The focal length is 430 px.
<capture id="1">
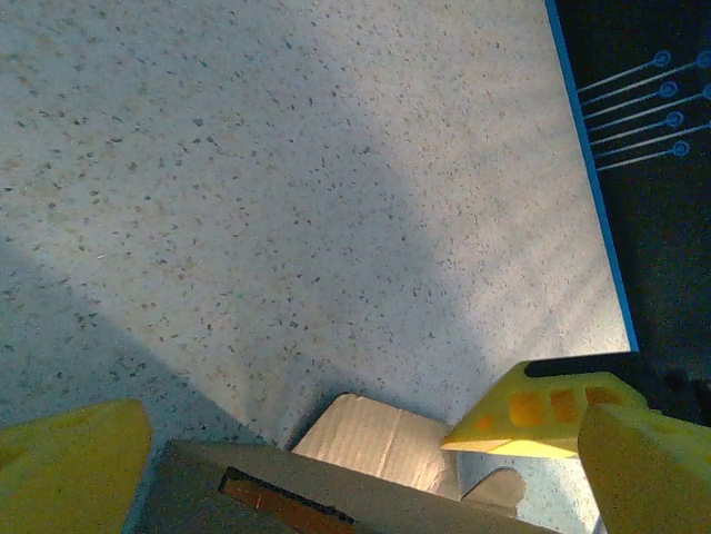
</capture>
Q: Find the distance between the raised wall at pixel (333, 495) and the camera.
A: 12.3 cm.
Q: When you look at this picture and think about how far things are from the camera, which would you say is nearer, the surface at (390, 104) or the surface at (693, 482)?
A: The surface at (693, 482).
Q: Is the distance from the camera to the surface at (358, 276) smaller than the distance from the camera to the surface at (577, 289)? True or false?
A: True.
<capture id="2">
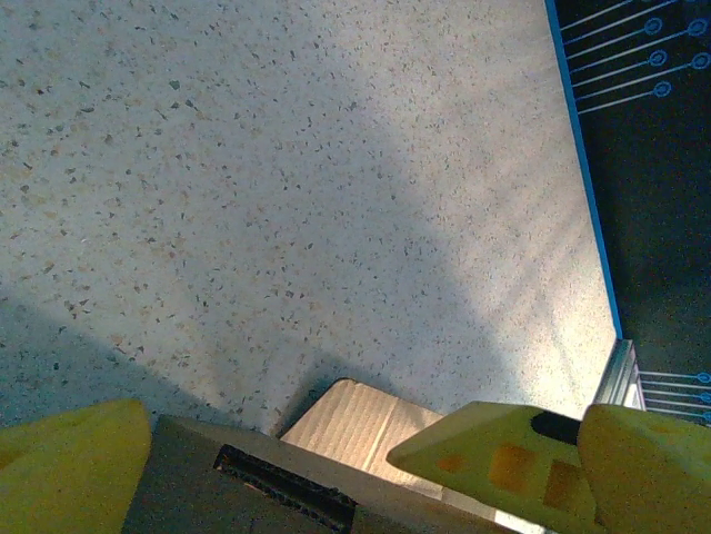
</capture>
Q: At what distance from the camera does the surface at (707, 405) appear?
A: 65.9 cm.
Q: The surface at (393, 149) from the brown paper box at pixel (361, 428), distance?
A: 17.2 cm.
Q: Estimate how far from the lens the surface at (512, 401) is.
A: 38.3 cm.
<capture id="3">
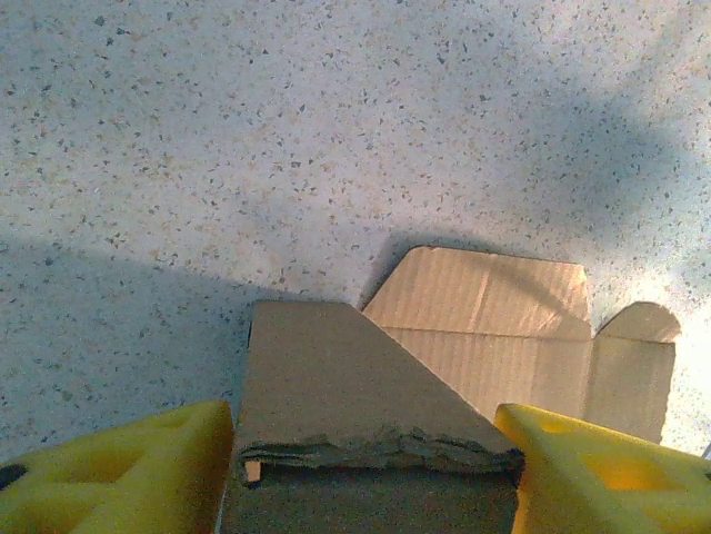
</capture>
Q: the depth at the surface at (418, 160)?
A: 23.4 cm.
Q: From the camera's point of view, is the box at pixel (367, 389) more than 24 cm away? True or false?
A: False.
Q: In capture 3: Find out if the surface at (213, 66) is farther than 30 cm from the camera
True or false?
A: False.
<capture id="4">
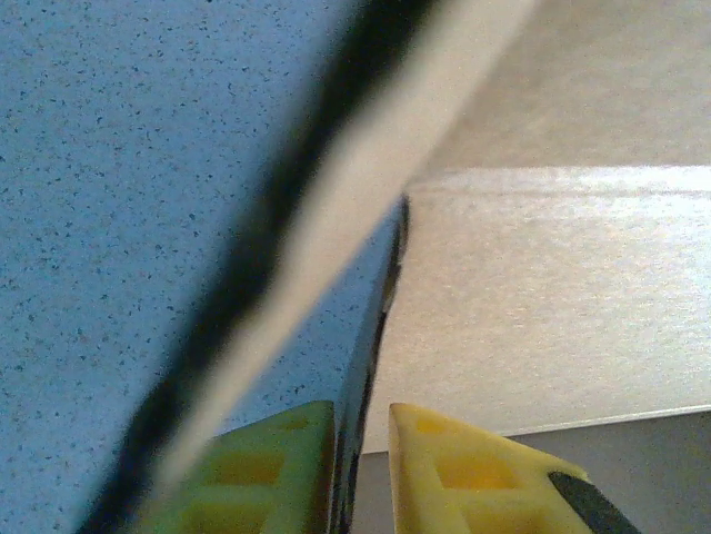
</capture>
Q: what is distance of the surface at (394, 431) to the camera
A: 8.0 cm.
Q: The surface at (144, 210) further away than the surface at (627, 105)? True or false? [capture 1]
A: False.
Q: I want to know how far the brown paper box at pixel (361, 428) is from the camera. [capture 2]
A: 23.4 cm.
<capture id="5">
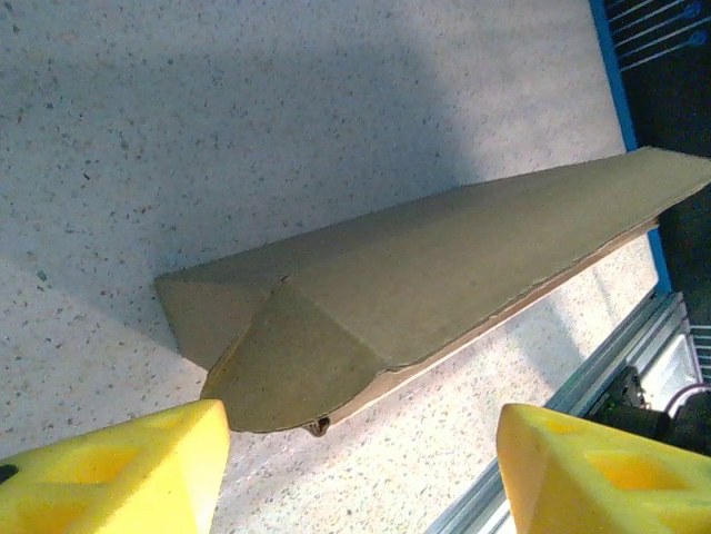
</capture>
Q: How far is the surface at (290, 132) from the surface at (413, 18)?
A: 18.4 cm.
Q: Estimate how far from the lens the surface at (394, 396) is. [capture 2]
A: 25.3 cm.
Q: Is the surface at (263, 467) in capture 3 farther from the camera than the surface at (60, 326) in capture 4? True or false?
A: False.
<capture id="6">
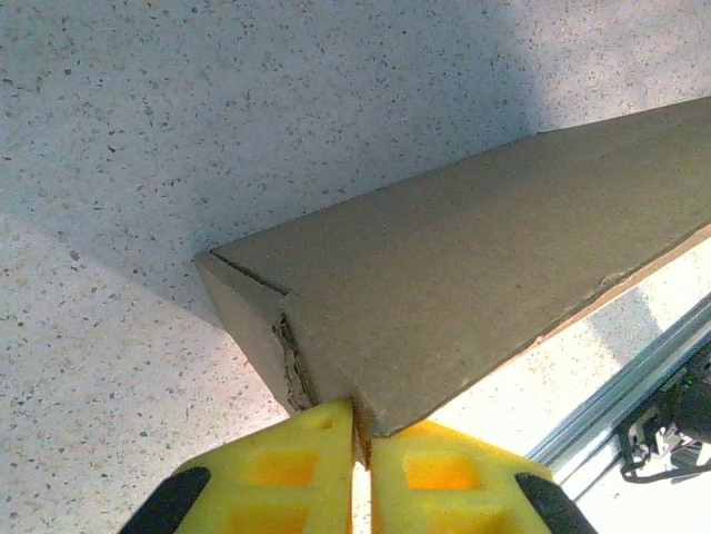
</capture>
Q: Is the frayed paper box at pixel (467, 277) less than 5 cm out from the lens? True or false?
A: False.
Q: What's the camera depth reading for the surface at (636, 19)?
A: 40.9 cm.
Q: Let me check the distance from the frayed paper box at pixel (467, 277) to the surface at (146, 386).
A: 20.3 cm.
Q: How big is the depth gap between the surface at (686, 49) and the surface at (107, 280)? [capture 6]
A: 22.1 cm.
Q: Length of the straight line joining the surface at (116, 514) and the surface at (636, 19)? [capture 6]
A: 57.5 cm.
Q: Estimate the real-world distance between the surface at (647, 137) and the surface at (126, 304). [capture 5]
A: 74.8 cm.
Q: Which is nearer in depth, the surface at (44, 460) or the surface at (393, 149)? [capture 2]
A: The surface at (44, 460).
